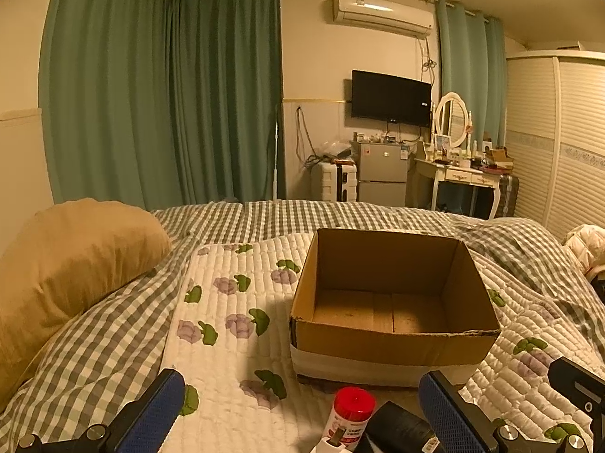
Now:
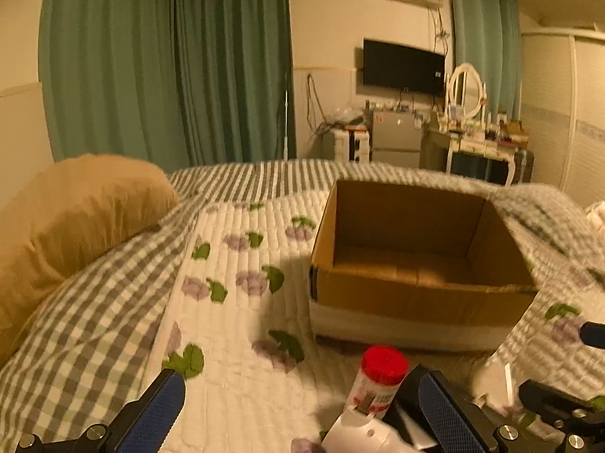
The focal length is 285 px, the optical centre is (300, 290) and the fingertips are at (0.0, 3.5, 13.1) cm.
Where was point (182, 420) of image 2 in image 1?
[181, 448]
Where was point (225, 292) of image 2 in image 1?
[215, 335]
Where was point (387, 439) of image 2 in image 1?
out of view
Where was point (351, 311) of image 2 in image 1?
[327, 355]
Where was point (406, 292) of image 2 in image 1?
[376, 338]
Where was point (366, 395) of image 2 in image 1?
[338, 429]
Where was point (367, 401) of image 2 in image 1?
[339, 433]
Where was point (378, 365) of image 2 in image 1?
[348, 404]
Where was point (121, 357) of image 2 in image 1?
[127, 395]
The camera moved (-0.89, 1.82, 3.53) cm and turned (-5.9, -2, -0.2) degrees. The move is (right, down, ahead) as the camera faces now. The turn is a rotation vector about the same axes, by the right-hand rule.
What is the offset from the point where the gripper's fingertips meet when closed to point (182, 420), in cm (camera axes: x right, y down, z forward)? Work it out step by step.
Match in image 1: (181, 448)
Lens distortion: too large to triangulate
Estimated depth ≈ 15.1 cm
Right of the camera ≈ -7.3 cm
Down from the camera ≈ 7.9 cm
Offset = (right, down, depth) - fingertips = (-7.3, 7.9, 15.1) - (0.0, 3.5, 13.1) = (-7.3, 4.4, 2.0) cm
Is that point where the fingertips would close? no
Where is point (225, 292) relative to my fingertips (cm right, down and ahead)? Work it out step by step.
Match in image 1: (215, 335)
Lens distortion: too large to triangulate
Estimated depth ≈ 32.5 cm
Right of the camera ≈ -8.8 cm
Down from the camera ≈ 0.2 cm
Offset = (right, down, depth) - fingertips = (-8.8, 0.2, 32.5) - (0.0, 3.5, 13.1) = (-8.8, -3.3, 19.4) cm
Is that point where the fingertips would close? no
